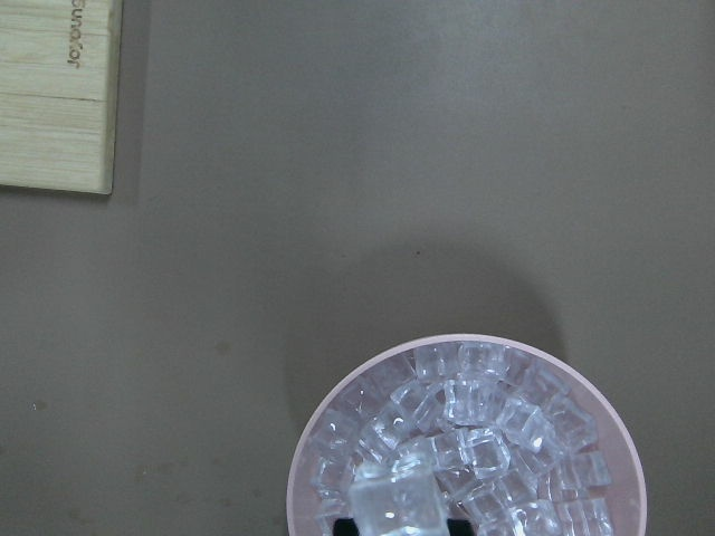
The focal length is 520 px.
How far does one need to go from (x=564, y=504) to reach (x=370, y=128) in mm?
278

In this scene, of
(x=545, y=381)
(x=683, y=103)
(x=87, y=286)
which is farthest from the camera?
(x=87, y=286)

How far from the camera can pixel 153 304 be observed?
38.8cm

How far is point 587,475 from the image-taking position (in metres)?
0.31

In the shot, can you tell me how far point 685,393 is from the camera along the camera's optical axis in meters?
0.37

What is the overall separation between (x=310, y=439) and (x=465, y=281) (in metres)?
0.16

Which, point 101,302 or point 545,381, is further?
point 101,302

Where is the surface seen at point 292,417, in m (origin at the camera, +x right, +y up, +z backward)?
(-0.050, -0.113, -0.388)

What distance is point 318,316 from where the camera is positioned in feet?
1.25

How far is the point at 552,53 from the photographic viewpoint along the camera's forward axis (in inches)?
14.04

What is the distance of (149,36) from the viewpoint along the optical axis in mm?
372

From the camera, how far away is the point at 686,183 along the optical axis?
358 millimetres

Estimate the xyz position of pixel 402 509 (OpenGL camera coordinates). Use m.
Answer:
(0.013, -0.070, -0.149)

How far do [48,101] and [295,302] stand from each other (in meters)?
0.23

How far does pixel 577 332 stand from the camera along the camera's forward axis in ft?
1.22

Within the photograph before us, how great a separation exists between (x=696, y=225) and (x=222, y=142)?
34.1cm

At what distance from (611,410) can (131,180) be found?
0.35 metres

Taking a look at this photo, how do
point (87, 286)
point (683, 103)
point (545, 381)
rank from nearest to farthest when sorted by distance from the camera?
point (545, 381), point (683, 103), point (87, 286)

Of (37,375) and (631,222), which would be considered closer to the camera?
(631,222)

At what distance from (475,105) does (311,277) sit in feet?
0.56

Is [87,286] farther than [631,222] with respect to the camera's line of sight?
Yes

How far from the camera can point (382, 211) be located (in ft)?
1.22

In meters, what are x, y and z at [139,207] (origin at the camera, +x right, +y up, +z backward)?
(-0.163, 0.044, -0.383)
